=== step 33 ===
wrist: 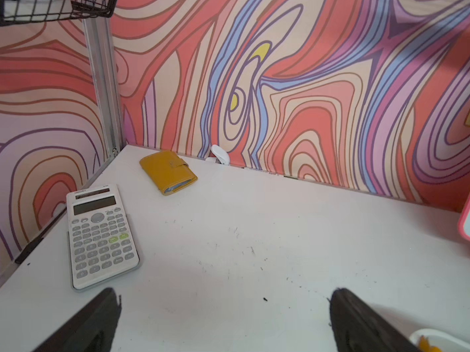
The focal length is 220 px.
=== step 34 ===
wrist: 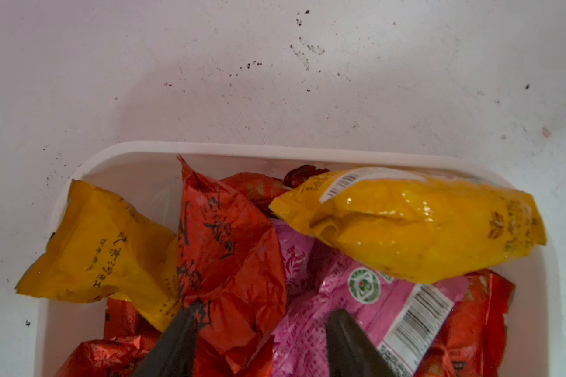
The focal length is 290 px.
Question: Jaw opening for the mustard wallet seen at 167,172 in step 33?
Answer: 3.1in.

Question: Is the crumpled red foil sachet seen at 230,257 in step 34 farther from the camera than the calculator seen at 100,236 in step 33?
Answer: No.

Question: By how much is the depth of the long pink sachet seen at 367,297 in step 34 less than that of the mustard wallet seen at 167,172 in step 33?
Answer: 12.9in.

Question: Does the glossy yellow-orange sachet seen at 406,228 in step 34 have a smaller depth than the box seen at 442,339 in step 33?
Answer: Yes.

